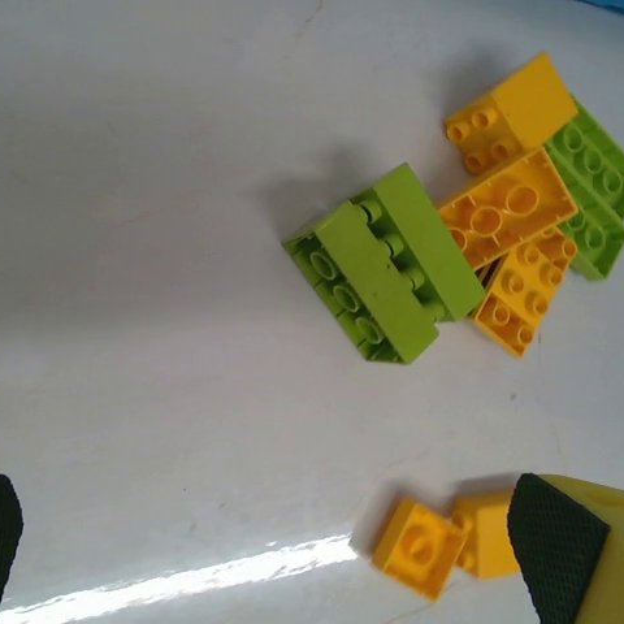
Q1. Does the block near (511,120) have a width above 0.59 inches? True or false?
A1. true

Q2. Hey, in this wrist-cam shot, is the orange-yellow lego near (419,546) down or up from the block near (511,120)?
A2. down

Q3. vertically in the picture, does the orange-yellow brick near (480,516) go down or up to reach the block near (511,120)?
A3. up

